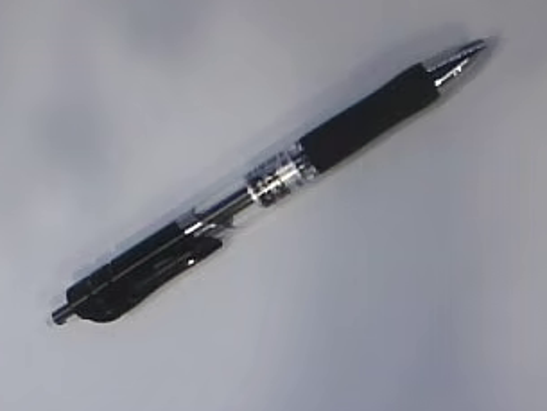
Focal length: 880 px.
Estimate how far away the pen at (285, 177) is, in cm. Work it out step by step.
Actual size ~ 14.7 cm
Opposite edges: (60, 324), (489, 46)
Size in the image = sqrt((489 - 60)**2 + (324 - 46)**2) = 511 px
Distance from the camera = focal length * actual size / size in the image = 880 * 14.7 / 511 = 25.3 cm
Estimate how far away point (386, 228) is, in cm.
25.2
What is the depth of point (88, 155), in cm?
26.5
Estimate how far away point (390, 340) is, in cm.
25.9
